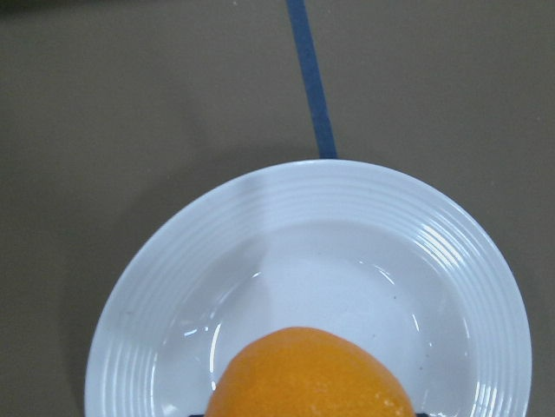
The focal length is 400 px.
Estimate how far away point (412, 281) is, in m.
0.21
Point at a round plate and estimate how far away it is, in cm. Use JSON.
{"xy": [351, 249], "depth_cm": 20.2}
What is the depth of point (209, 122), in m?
0.20
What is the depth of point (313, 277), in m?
0.20
